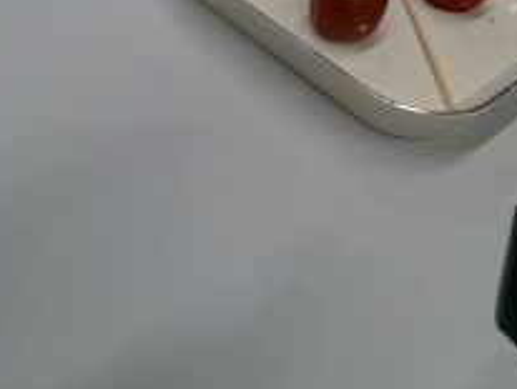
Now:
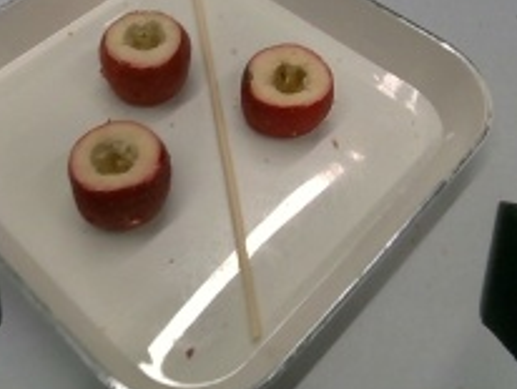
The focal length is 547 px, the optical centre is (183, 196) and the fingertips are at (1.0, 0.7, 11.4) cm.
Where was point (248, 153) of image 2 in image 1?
[428, 16]
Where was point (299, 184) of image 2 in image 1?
[469, 38]
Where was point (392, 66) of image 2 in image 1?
out of view
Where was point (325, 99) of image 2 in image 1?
out of view
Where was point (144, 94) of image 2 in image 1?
out of view
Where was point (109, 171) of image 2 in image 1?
out of view
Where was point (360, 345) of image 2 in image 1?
out of view
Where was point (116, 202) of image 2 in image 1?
[353, 8]
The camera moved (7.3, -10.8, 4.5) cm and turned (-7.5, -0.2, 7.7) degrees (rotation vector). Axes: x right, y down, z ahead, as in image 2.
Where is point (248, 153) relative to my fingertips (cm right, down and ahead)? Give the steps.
Match in image 1: (428, 16)
Lens distortion: small
With the camera's turn undone = (428, 16) rotated by (7.5, 0.2, -7.7) degrees = (412, -102)
Disparity in y = -102 - 153 = -255 px
Pixels from centre = -102 - 196 = -298 px
Depth = (focal length · move down - pixels from centre · move ahead) / disparity = (547 · (-10.8) - (-298) · 4.5) / (-255) = (-5907.6 - (-1341)) / (-255) = -4566.6 / (-255) = 17.9 cm
Right of the camera = (x - centre x) · depth / focal length = (248 - 183) · 17.9 / 547 = 2.1 cm
Down from the camera = (y - centre y) · depth / focal length = (153 - 196) · 17.9 / 547 = -1.4 cm
Offset = (right, down, depth) - fingertips = (2.1, -1.4, 17.9) - (1.0, 0.7, 11.4) = (1.1, -2.1, 6.5) cm
If I closed now, would that point be between the fingertips? no
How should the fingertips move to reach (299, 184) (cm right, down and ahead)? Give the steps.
Match in image 1: (469, 38)
Lens distortion: small
With the camera's turn undone = (469, 38) rotated by (7.5, 0.2, -7.7) degrees = (457, -83)
Disparity in y = -83 - 184 = -267 px
Pixels from centre = -83 - 196 = -279 px
Depth = (focal length · move down - pixels from centre · move ahead) / disparity = (547 · (-10.8) - (-279) · 4.5) / (-267) = (-5907.6 - (-1255.5)) / (-267) = -4652.1 / (-267) = 17.4 cm
Right of the camera = (x - centre x) · depth / focal length = (299 - 183) · 17.4 / 547 = 3.7 cm
Down from the camera = (y - centre y) · depth / focal length = (184 - 196) · 17.4 / 547 = -0.4 cm
Offset = (right, down, depth) - fingertips = (3.7, -0.4, 17.4) - (1.0, 0.7, 11.4) = (2.7, -1.1, 6.0) cm
If I closed now, would that point be between the fingertips? no
